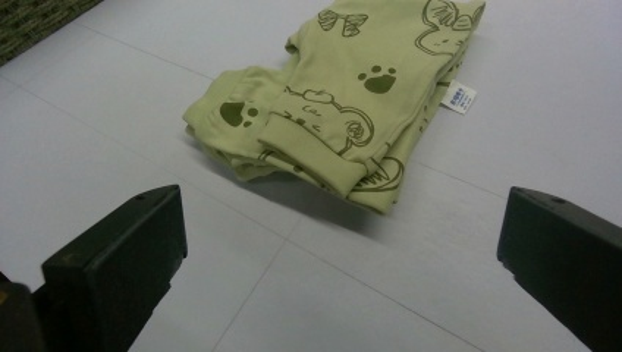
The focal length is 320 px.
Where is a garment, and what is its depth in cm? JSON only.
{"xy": [345, 94], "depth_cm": 22.7}
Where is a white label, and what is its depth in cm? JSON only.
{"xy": [459, 97], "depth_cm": 24.8}
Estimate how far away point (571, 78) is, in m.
0.25
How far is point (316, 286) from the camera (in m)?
0.18
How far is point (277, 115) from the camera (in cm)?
19.9
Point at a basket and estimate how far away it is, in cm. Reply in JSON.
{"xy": [28, 22], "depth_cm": 31.7}
